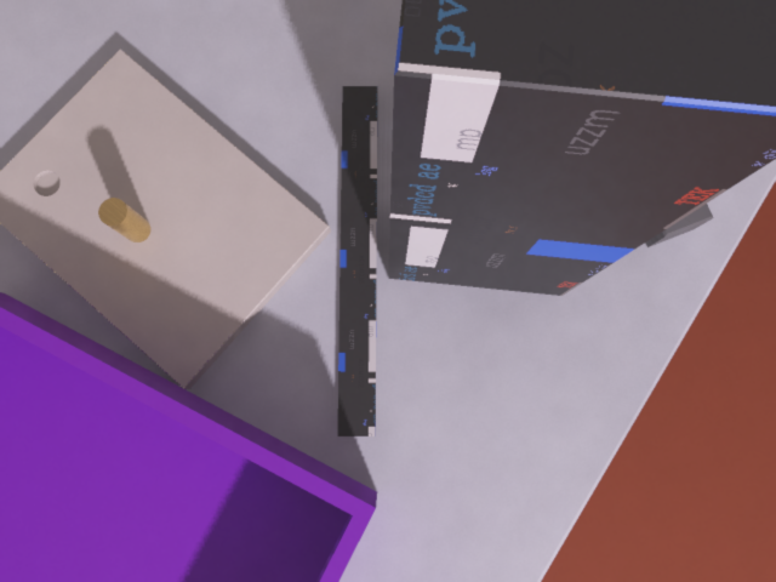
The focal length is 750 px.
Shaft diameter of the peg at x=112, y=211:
1.4 cm
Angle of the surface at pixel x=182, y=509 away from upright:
90°
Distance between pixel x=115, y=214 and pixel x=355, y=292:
12.3 cm
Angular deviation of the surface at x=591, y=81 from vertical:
90°
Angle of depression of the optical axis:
81°
